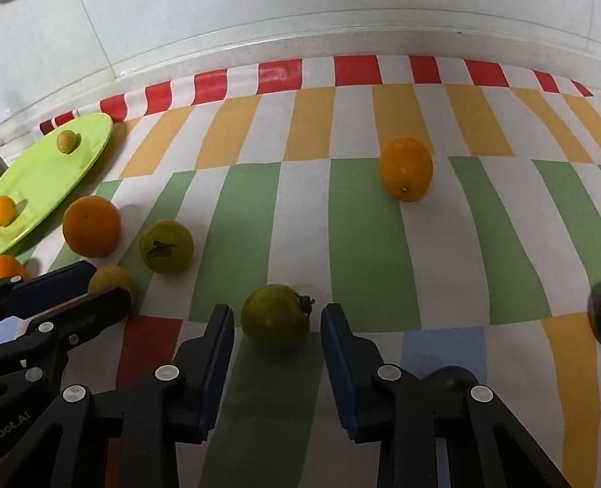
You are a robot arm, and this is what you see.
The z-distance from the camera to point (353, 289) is 14.3 centimeters.
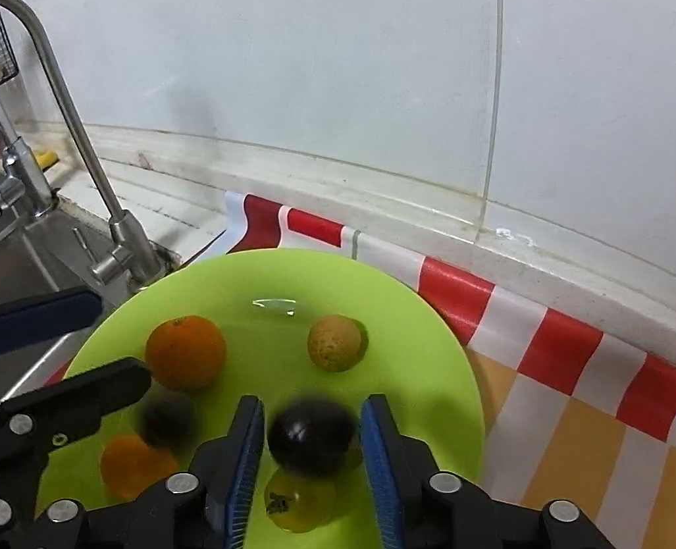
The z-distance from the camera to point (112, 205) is 24.7 centimeters.
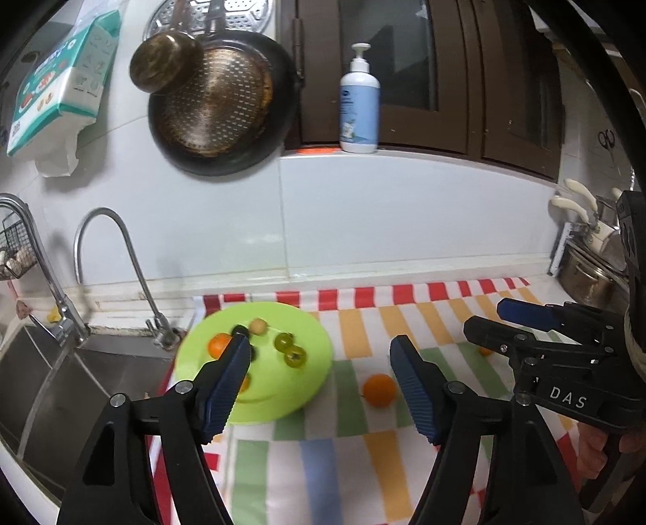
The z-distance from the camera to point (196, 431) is 6.0 centimeters.
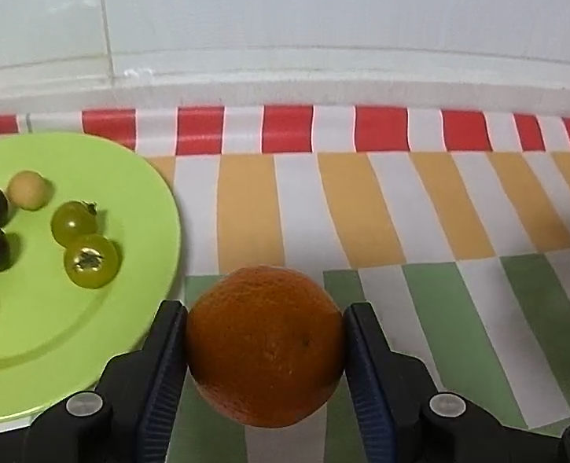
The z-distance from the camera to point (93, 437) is 7.1 centimeters.
